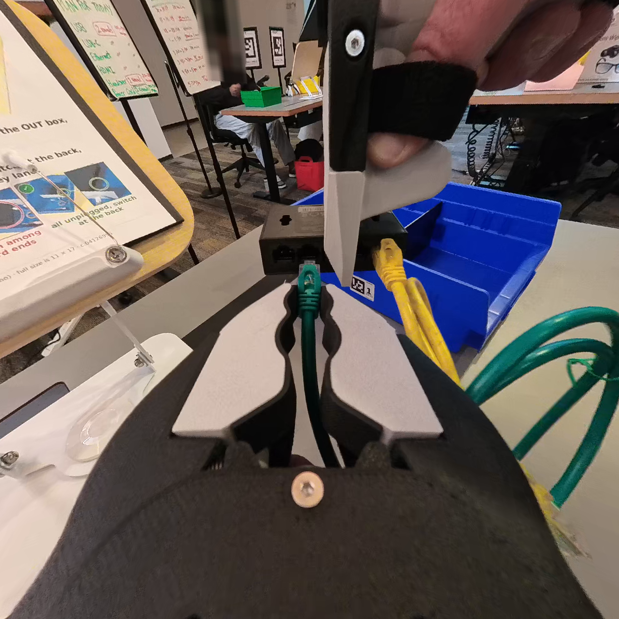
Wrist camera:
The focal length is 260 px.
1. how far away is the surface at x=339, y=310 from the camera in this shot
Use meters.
0.105 meters
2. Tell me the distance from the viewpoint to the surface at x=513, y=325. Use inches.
12.4 inches
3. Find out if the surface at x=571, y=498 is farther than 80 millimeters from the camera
Yes
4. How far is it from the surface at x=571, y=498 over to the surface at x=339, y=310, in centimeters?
25.2 centimeters
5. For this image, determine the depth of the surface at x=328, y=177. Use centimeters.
11.3 centimeters
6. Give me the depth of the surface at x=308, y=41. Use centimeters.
190.8 centimeters
